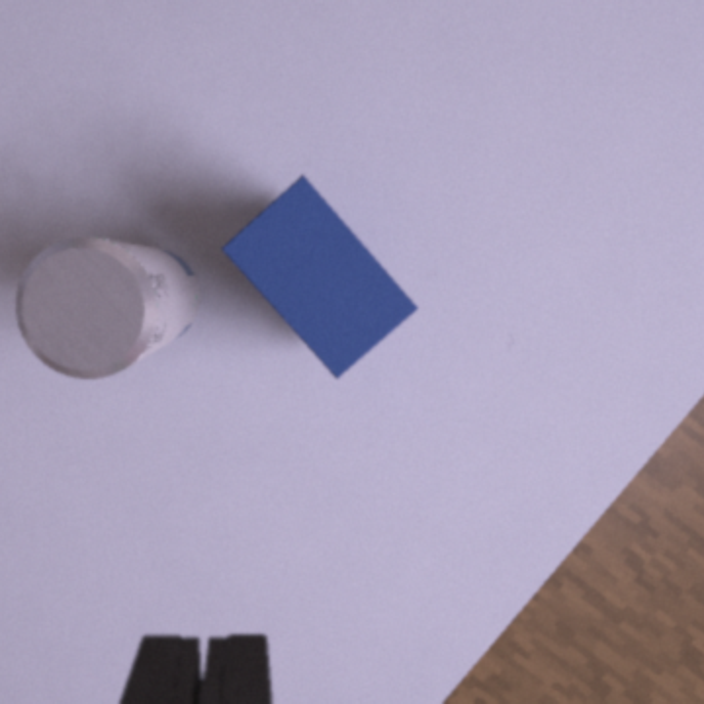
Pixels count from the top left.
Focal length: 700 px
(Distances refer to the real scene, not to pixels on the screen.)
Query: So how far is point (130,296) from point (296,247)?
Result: 6.6 cm
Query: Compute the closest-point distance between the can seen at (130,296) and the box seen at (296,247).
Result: 2.7 cm
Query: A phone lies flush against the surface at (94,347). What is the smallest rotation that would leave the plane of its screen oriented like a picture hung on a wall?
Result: 90 deg
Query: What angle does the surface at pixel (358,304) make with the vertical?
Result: 90 deg
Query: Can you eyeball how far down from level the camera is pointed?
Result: 82 deg
